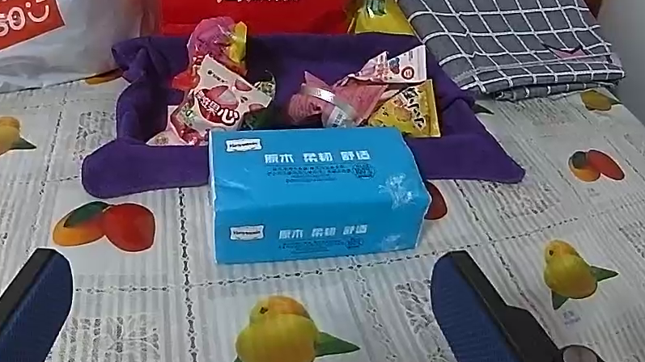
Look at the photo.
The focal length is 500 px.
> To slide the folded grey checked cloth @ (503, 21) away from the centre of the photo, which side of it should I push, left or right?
left
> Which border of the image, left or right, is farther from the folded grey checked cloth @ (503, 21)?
left
